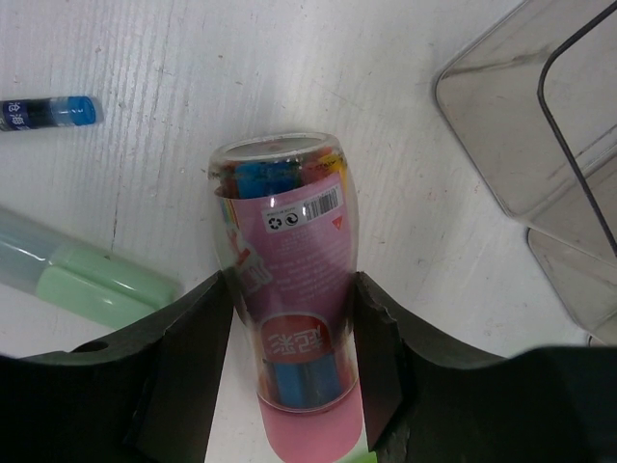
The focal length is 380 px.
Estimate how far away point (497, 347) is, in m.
0.194
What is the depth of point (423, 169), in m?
0.156
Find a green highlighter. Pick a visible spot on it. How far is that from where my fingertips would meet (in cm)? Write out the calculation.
Where the fingertips would meet: pixel (292, 279), depth ~ 14.9 cm
Green highlighter: pixel (73, 275), depth ~ 13.5 cm
Forward = object depth - fingertip depth = 13.5 - 14.9 = -1.4 cm
Right of the fingertips ~ -7.8 cm
Down from the fingertips ~ -0.3 cm
Distance = sqrt(forward**2 + right**2 + down**2) = sqrt((-1.4)**2 + (-7.8)**2 + (-0.3)**2) = 7.9 cm
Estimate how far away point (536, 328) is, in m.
0.194
